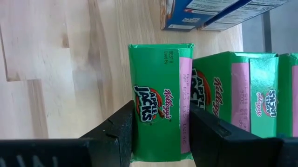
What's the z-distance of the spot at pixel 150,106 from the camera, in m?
0.087 m
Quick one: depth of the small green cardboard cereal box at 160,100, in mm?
86 mm
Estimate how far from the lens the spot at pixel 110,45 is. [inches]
9.6 in
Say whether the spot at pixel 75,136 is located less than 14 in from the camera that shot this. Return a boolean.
true
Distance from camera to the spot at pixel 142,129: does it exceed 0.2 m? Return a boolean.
false
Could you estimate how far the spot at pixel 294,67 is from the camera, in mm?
113 mm
